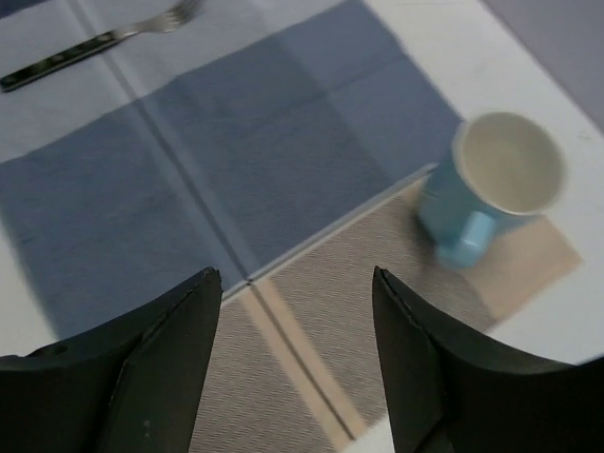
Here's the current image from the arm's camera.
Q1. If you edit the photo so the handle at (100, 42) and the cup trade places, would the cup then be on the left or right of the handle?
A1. left

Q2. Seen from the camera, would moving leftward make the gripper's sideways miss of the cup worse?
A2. yes

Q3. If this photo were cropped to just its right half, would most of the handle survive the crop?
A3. no

